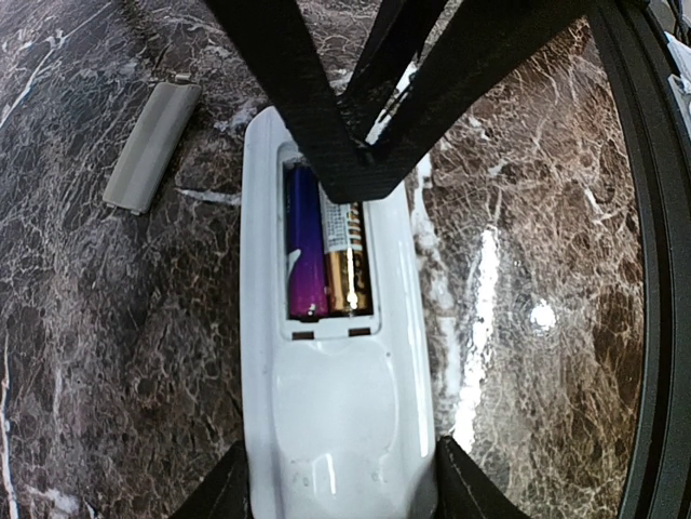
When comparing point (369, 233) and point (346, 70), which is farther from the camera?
point (346, 70)

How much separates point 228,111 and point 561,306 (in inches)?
5.63

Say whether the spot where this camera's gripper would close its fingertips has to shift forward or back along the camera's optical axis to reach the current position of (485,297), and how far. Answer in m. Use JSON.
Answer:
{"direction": "forward", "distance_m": 0.018}

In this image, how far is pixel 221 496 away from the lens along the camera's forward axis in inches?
2.58

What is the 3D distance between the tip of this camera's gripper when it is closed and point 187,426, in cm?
4.8

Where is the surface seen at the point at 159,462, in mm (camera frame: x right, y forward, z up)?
(-55, 95, -63)

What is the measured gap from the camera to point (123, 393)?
0.102 meters

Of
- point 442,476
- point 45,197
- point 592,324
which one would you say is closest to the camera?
point 442,476

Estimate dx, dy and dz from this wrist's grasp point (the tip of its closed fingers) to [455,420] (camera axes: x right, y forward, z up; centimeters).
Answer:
(3.2, 0.6, 0.7)

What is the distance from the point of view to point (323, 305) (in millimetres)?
92

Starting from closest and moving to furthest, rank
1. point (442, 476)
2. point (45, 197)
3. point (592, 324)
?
1. point (442, 476)
2. point (592, 324)
3. point (45, 197)

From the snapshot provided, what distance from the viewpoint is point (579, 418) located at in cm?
9.6

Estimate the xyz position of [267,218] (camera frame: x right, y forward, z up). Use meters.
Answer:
(-0.019, 0.099, 0.011)

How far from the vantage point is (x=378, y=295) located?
92 mm

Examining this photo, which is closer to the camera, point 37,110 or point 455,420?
point 455,420

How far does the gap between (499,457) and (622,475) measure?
0.054 m

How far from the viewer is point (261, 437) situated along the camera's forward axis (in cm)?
8.2

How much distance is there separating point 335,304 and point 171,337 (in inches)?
2.21

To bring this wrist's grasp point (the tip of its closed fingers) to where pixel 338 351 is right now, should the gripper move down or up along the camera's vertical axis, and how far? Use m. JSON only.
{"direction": "up", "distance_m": 0.033}

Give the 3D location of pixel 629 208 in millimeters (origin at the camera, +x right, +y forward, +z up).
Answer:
(123, 120, 22)

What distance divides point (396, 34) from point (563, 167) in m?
0.093

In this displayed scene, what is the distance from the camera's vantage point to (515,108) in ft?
0.443

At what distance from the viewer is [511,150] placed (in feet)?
0.419

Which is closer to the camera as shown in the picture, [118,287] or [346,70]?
[118,287]

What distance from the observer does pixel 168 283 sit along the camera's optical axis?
11.3 centimetres

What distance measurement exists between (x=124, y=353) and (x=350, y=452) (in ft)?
0.260

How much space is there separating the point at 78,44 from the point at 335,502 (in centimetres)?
26.2
